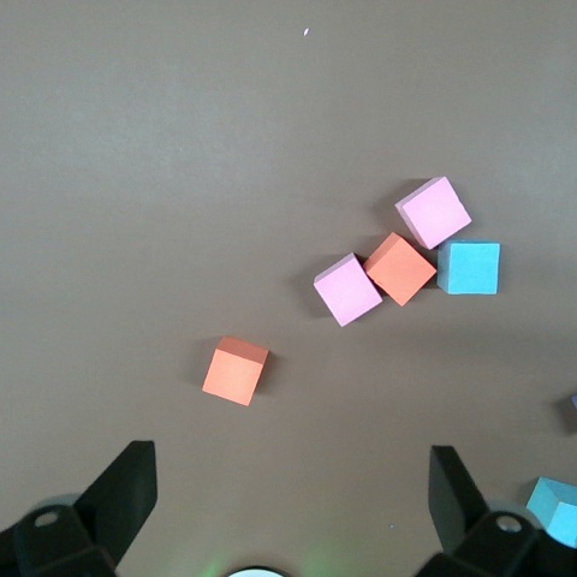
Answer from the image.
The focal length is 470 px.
camera to the orange block near (394, 267) distance pls
Measure in inches. Just the number. 21.8
Is the blue cube near (469, 263) small enough across to fit a 2 inches opening? No.
Compared to 5 inches, is the pink block near (432, 210) wider? No.
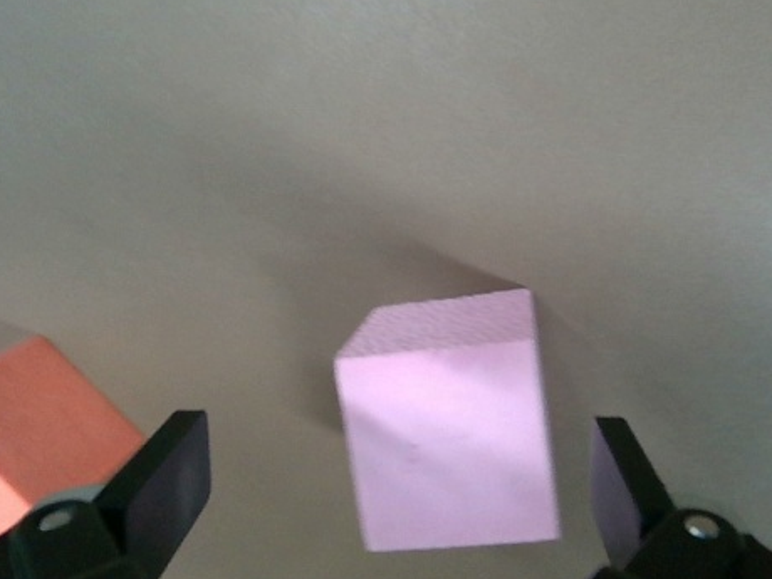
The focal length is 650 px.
camera to the orange block distance pls
Measure in inches. Just the number. 9.0
Is the small matte pink foam cube small enough across to fit a 4.3 inches opening? Yes.
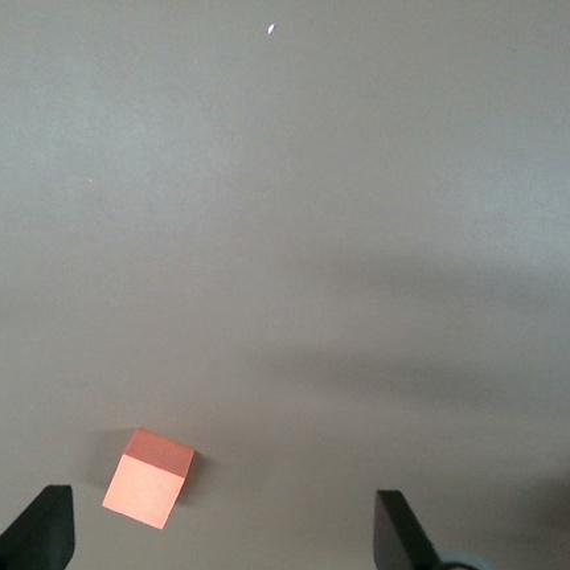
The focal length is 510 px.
camera to the small matte pink foam cube near (154, 466) distance pls
Measure in inches. Just the number. 18.8
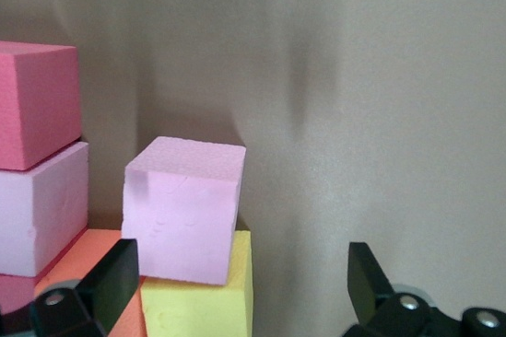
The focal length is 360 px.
camera to the pink block near (25, 112) distance pls
Measure in inches. Just the number. 6.9
